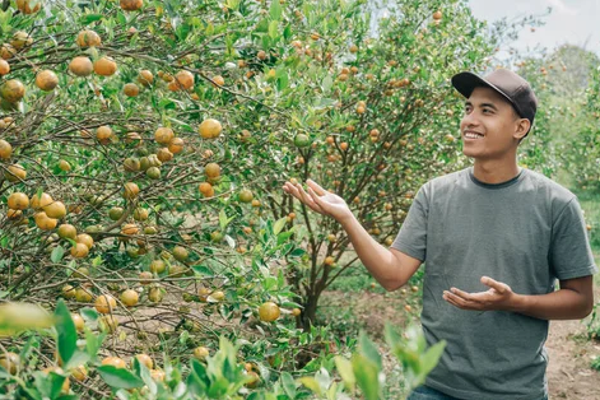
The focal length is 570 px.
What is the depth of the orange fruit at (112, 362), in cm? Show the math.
Edges: (101, 360), (127, 365)
Actual span ≈ 5.7 cm
Apparent span = √((127 - 101)² + (365 - 360)²) = 26 px
Depth = focal length × actual span / apparent span = 570 × 5.7 / 26 = 125.0 cm
